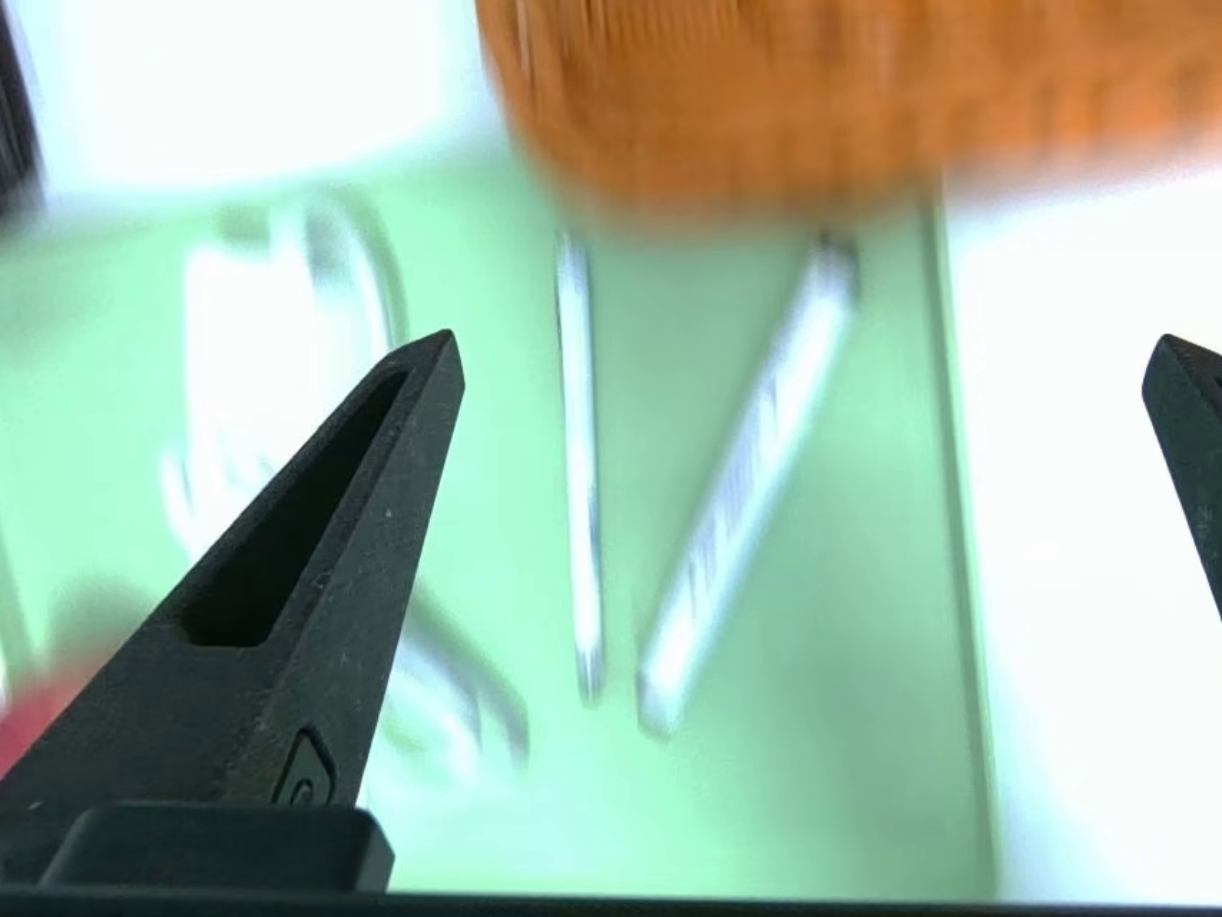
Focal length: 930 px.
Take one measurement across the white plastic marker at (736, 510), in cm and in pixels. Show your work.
True span ≈ 16.9 cm
Edges: (645, 726), (848, 247)
Span in pixels = √((848 − 645)² + (726 − 247)²) = 520 px
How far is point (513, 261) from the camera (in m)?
0.290
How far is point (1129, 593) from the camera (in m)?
0.262
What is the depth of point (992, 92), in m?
0.170
